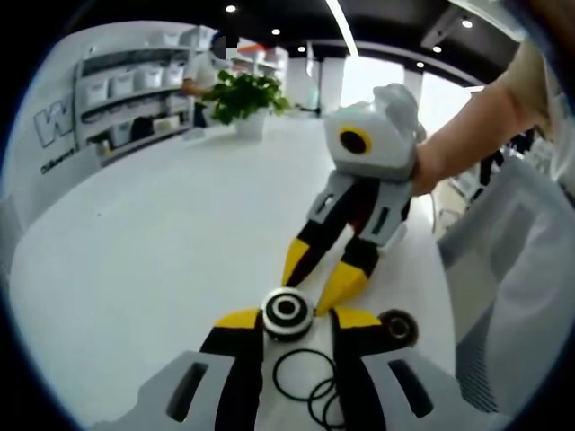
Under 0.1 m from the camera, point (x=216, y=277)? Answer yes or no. no
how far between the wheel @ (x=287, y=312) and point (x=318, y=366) 0.05 m
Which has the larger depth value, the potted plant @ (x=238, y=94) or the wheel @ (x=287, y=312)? the potted plant
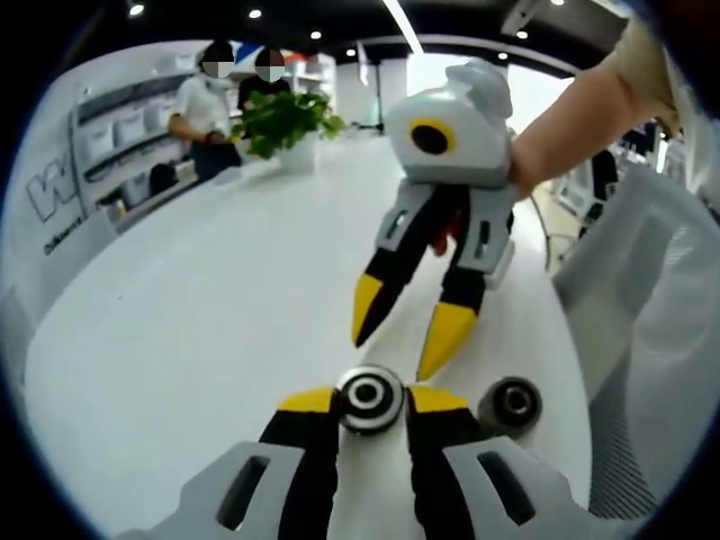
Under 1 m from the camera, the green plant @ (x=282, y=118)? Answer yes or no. yes
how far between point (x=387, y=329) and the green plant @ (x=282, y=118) 0.67 m
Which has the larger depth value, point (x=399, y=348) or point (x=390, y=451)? point (x=399, y=348)
